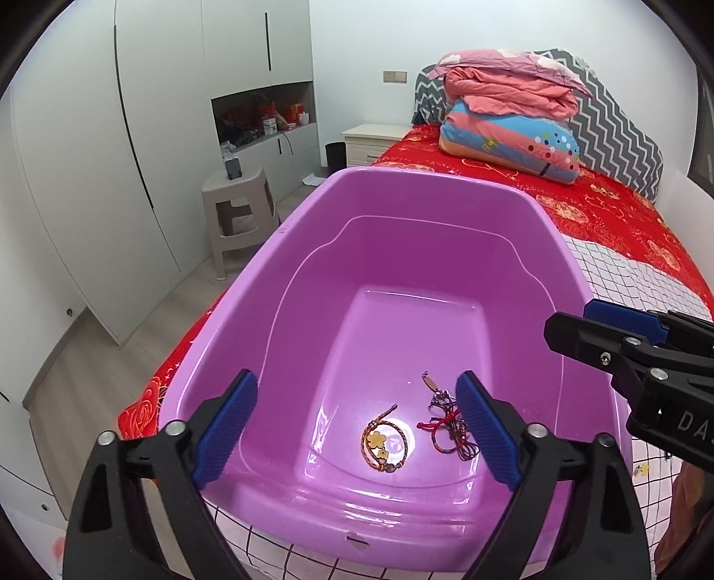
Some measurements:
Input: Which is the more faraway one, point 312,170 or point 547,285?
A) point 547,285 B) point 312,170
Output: B
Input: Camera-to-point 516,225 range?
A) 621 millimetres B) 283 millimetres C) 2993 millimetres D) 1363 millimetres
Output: B
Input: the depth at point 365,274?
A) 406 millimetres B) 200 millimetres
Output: A
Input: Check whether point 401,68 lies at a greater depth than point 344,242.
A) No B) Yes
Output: B
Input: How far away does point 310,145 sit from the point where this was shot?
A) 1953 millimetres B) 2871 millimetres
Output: A
